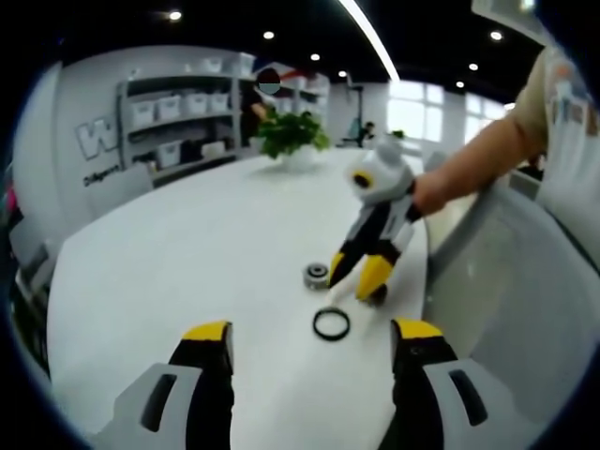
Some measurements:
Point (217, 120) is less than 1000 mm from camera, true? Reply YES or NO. NO
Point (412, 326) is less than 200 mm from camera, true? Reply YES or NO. YES
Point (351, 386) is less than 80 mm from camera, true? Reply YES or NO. NO
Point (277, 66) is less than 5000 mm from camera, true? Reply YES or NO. YES
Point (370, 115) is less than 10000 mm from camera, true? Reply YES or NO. YES
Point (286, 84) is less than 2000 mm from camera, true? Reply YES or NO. NO
